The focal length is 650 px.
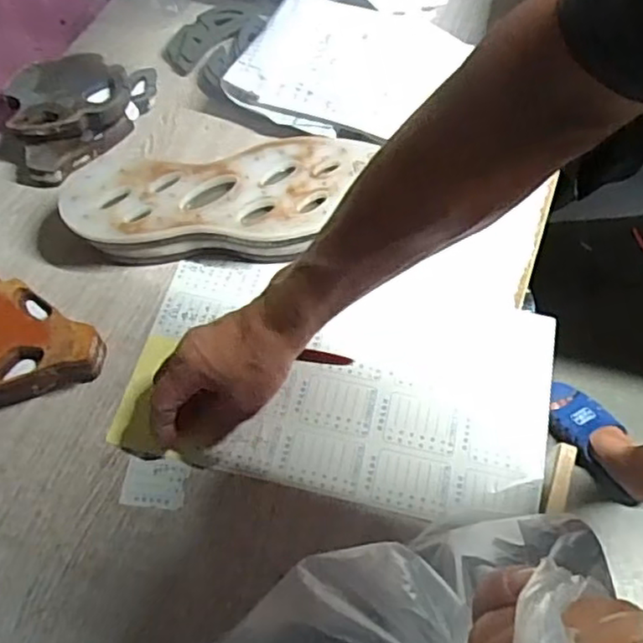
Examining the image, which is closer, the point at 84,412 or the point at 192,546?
the point at 192,546

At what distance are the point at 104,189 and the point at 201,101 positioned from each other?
0.602 feet

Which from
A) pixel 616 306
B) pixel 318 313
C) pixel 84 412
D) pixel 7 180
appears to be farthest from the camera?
pixel 616 306

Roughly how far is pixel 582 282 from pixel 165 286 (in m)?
1.31

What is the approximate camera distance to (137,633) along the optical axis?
18.78 inches

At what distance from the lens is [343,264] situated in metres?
0.42

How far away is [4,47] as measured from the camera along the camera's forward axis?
5.306ft

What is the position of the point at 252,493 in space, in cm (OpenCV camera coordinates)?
(-5.4, 13.4, 52.1)

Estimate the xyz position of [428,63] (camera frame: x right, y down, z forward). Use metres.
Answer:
(0.123, -0.297, 0.736)

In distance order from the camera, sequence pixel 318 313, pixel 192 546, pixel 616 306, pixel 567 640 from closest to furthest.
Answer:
pixel 567 640, pixel 318 313, pixel 192 546, pixel 616 306

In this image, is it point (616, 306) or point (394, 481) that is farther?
point (616, 306)

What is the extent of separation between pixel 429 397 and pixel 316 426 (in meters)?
0.10

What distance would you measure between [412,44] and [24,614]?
67.7 centimetres

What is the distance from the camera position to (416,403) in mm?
551

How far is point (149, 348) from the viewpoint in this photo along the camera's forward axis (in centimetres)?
57.6

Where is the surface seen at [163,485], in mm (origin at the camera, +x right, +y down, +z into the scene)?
(-125, 129, 523)

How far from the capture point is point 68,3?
168.9cm

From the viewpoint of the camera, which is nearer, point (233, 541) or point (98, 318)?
point (233, 541)

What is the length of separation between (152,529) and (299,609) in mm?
208

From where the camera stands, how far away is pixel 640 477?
1201mm

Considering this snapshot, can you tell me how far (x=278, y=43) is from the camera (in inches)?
28.25

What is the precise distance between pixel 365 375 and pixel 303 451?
0.272ft

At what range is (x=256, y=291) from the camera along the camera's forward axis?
1.986ft
